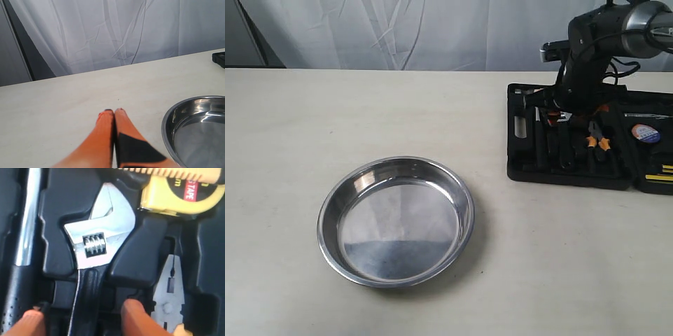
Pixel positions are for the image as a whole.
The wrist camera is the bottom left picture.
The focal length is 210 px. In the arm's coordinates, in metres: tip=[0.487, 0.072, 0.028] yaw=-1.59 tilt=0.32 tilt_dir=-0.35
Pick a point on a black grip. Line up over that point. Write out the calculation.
Black grip: at (17, 289)
Going straight down, the gripper lands at: (87, 315)
Offset right in the image: about -0.038 m
Offset up in the image: about 0.016 m
Image right, in the arm's axes = (cos(yaw), sin(yaw)) = (cos(-1.59), sin(-1.59)) = (-0.019, -1.000)
Image up, in the arm's axes = (-sin(yaw), cos(yaw)) = (1.000, -0.019)
Move = offset right * image right + offset up * image up = -0.038 * (-0.019, -1.000) + 0.016 * (1.000, -0.019) = (0.017, 0.038) m
Target = tip + move = (0.487, 0.072) + (0.017, 0.038) = (0.504, 0.110) m
Length of the move = sqrt(0.017^2 + 0.038^2) = 0.042 m
Lined up before moving (within 0.02 m)? 0.042 >= 0.02, so no
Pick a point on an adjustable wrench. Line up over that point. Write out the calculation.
Adjustable wrench: at (99, 240)
Going straight down, the gripper lands at: (87, 315)
Offset right in the image: about 0.005 m
Offset up in the image: about 0.043 m
Image right, in the arm's axes = (cos(yaw), sin(yaw)) = (cos(-1.59), sin(-1.59)) = (-0.019, -1.000)
Image up, in the arm's axes = (-sin(yaw), cos(yaw)) = (1.000, -0.019)
Move = offset right * image right + offset up * image up = 0.005 * (-0.019, -1.000) + 0.043 * (1.000, -0.019) = (0.043, -0.006) m
Target = tip + move = (0.487, 0.072) + (0.043, -0.006) = (0.530, 0.066) m
Length of the move = sqrt(0.043^2 + (-0.006)^2) = 0.043 m
Lined up before moving (within 0.02 m)? 0.043 >= 0.02, so no
